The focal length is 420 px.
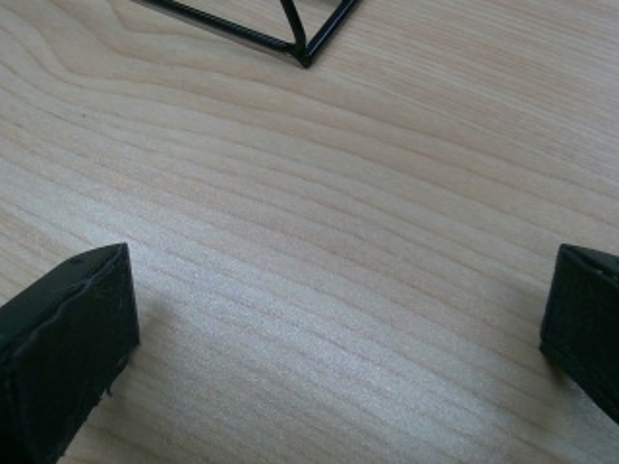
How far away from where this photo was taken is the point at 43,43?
5.47 inches

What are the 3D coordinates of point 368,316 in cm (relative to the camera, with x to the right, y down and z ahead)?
(1.4, 2.0, 10.0)

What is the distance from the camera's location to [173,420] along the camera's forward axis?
0.09 m

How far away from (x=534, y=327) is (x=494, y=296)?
0.036ft

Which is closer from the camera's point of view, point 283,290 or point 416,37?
point 283,290

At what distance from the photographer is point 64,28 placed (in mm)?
143

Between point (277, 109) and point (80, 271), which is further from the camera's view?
point (277, 109)

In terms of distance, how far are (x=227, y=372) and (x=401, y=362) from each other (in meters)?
0.04

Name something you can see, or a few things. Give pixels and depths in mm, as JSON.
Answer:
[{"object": "rack", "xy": [302, 49], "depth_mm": 132}]

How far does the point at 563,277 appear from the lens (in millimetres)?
79

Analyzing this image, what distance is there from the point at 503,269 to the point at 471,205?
0.02 meters

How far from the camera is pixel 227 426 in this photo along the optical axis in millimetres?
89

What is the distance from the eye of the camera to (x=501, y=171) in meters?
0.12

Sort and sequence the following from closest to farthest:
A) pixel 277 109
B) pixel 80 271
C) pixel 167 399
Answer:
1. pixel 80 271
2. pixel 167 399
3. pixel 277 109

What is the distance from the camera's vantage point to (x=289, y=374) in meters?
0.09

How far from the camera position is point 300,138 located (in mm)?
122

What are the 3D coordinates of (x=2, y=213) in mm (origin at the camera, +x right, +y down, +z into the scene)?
(-82, -5, 110)
